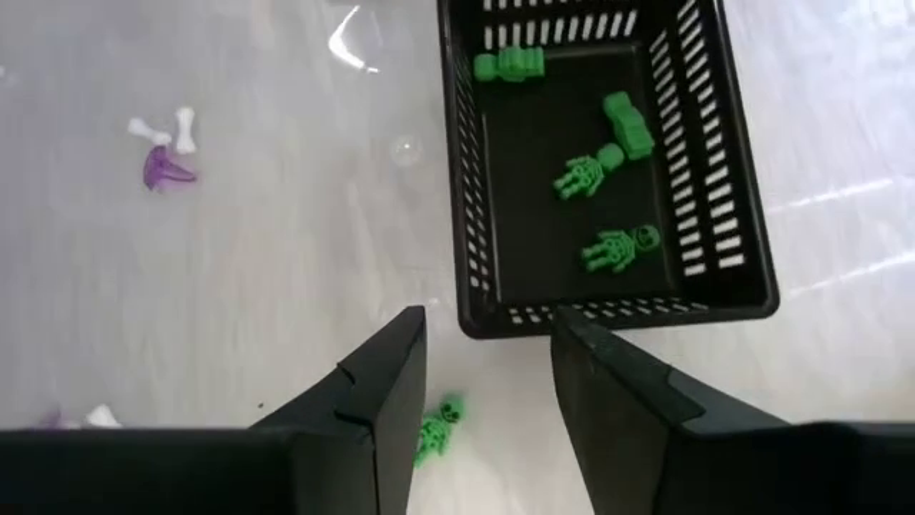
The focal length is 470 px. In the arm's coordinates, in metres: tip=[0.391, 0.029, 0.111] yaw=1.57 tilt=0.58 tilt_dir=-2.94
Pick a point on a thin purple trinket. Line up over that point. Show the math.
Thin purple trinket: pixel (160, 170)
Where the gripper would land: (505, 340)
Offset right in the picture ≈ -0.179 m
Offset up in the picture ≈ 0.088 m
Picture right, in the arm's axes = (cos(yaw), sin(yaw)) = (cos(1.57), sin(1.57)) = (0.001, 1.000)
Picture up, in the arm's axes = (-sin(yaw), cos(yaw)) = (-1.000, 0.001)
Move = offset right × picture right + offset up × picture up = -0.179 × (0.001, 1.000) + 0.088 × (-1.000, 0.001) = (-0.088, -0.179) m
Target = tip + move = (0.391, 0.029) + (-0.088, -0.179) = (0.303, -0.150) m
Length of the move = √((-0.088)² + (-0.179)²) = 0.199 m
Lined up already (within 0.02 m)? 0.199 ≥ 0.02, so no
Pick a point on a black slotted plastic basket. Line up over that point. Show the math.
Black slotted plastic basket: pixel (639, 47)
Where the gripper would land: (505, 340)
Offset right in the picture ≈ 0.068 m
Offset up in the picture ≈ 0.143 m
Picture right, in the arm's axes = (cos(yaw), sin(yaw)) = (cos(1.57), sin(1.57)) = (0.001, 1.000)
Picture up, in the arm's axes = (-sin(yaw), cos(yaw)) = (-1.000, 0.001)
Move = offset right × picture right + offset up × picture up = 0.068 × (0.001, 1.000) + 0.143 × (-1.000, 0.001) = (-0.143, 0.068) m
Target = tip + move = (0.391, 0.029) + (-0.143, 0.068) = (0.248, 0.097) m
Length of the move = √((-0.143)² + 0.068²) = 0.158 m
Lined up already (within 0.02 m)? 0.158 ≥ 0.02, so no
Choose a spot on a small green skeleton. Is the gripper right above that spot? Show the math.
Small green skeleton: pixel (582, 179)
Where the gripper would land: (505, 340)
Offset right in the picture ≈ 0.035 m
Offset up in the picture ≈ 0.073 m
Picture right, in the arm's axes = (cos(yaw), sin(yaw)) = (cos(1.57), sin(1.57)) = (0.001, 1.000)
Picture up, in the arm's axes = (-sin(yaw), cos(yaw)) = (-1.000, 0.001)
Move = offset right × picture right + offset up × picture up = 0.035 × (0.001, 1.000) + 0.073 × (-1.000, 0.001) = (-0.073, 0.035) m
Target = tip + move = (0.391, 0.029) + (-0.073, 0.035) = (0.318, 0.064) m
Length of the move = √((-0.073)² + 0.035²) = 0.081 m
Lined up (within 0.02 m)? 0.081 ≥ 0.02, so no
